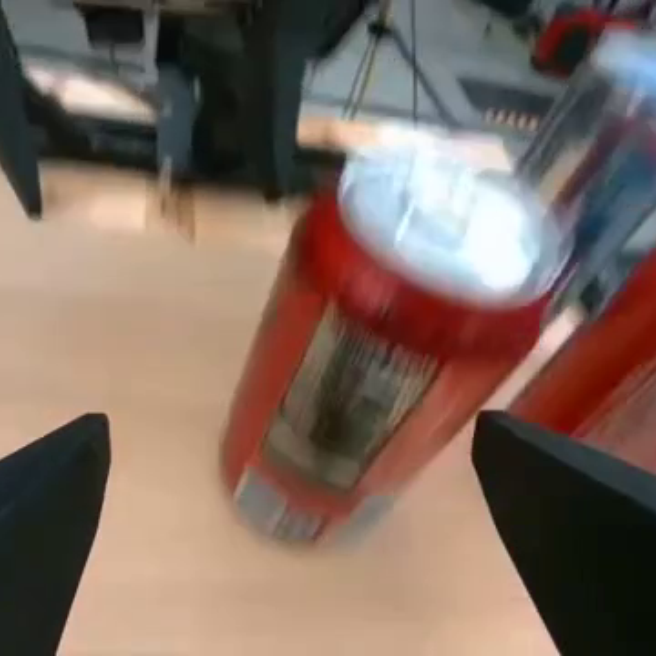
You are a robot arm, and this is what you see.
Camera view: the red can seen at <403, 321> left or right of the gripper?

right

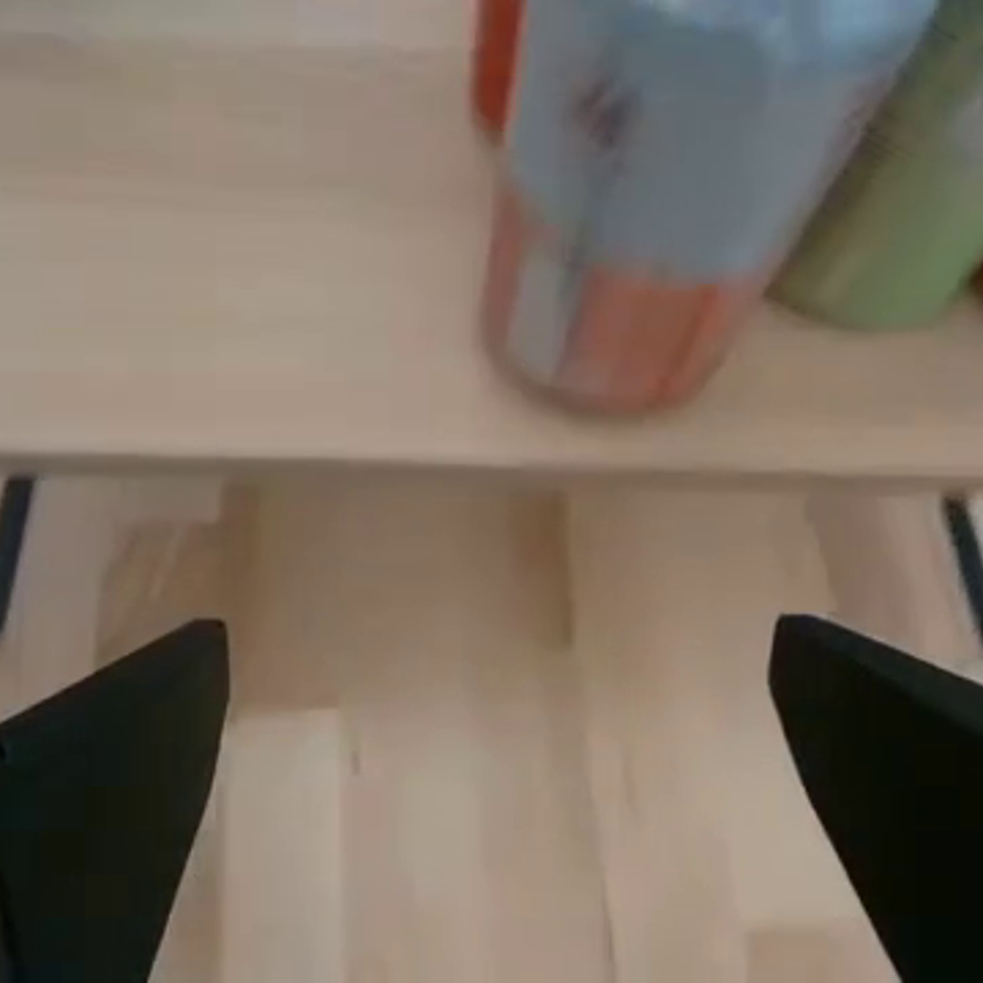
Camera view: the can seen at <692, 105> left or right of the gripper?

right

